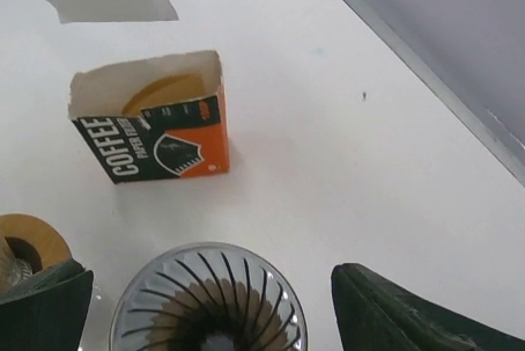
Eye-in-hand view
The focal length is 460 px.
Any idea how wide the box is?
13.5 centimetres.

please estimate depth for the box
44.7 centimetres.

